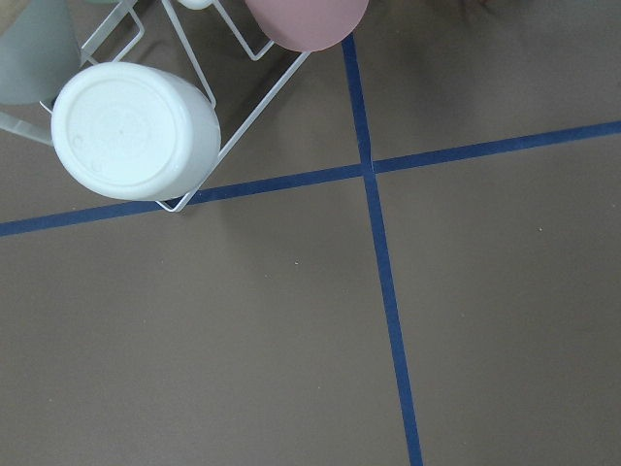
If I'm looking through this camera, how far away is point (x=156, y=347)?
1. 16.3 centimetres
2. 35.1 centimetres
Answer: 2
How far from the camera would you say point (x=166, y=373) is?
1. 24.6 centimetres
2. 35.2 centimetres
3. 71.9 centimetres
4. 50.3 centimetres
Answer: 2
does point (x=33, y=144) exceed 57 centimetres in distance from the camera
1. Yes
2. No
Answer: 2
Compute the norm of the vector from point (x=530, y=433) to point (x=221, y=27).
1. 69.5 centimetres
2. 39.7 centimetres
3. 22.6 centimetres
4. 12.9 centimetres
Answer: 2
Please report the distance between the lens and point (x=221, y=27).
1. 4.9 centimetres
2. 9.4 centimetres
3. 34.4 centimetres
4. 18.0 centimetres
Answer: 3
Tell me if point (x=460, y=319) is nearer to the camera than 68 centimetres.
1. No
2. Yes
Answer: 2
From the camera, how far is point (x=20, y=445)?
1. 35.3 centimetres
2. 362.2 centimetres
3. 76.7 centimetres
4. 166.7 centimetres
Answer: 1
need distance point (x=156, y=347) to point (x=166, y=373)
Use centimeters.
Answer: 2.2 centimetres.
